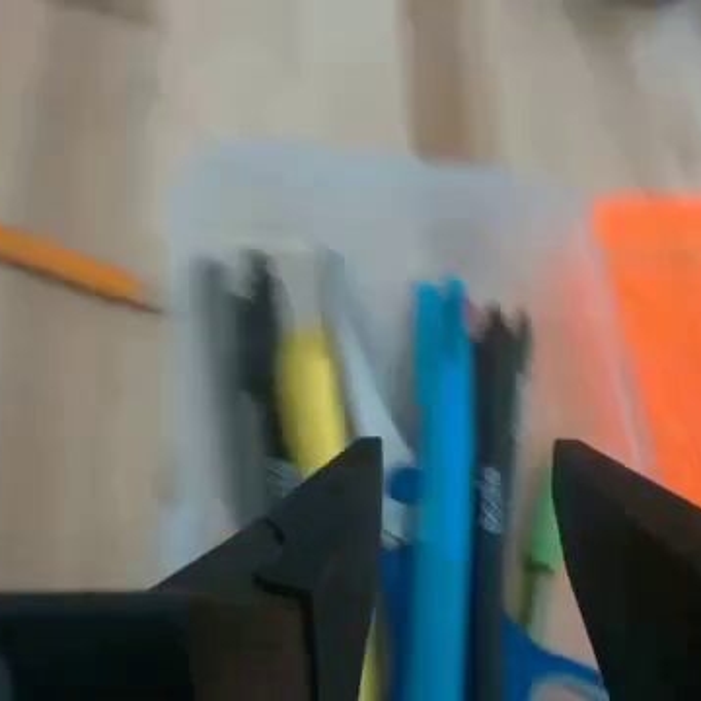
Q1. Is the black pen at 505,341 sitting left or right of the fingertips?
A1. To center on the black pen at 505,341, the arm must translate right.

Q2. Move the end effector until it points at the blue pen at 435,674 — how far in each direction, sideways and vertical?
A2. To center the blue pen at 435,674 on the tool axis, the gripper moves 5mm left and 64mm down.

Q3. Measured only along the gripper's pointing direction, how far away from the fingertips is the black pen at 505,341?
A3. The approach depth from the fingertips to the black pen at 505,341 is about 103mm.

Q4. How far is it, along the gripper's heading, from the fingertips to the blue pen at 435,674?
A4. The forward offset of the blue pen at 435,674 from the gripper's fingertips along the tool axis is 15mm.

